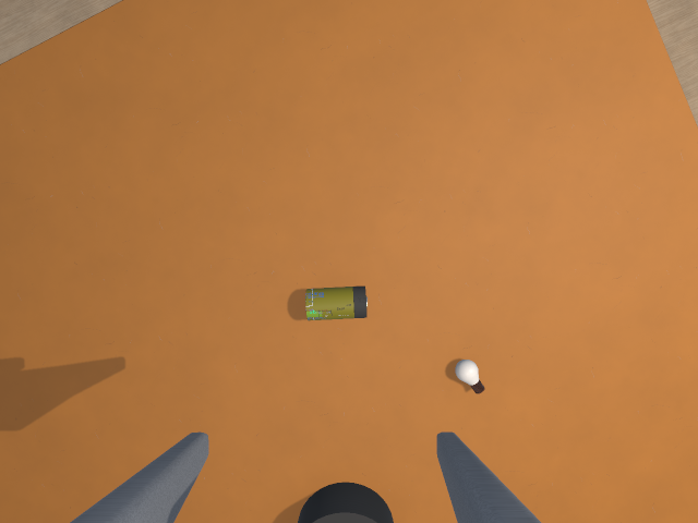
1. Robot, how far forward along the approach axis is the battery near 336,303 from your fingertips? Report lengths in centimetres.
27.2 centimetres
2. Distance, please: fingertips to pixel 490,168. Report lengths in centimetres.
36.6 centimetres
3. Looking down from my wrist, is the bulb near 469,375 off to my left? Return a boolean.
false
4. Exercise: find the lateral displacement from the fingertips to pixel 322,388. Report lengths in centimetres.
2.4 centimetres to the left
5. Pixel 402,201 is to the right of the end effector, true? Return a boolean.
true
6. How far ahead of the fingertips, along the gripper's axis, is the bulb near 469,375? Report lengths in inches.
11.1 inches
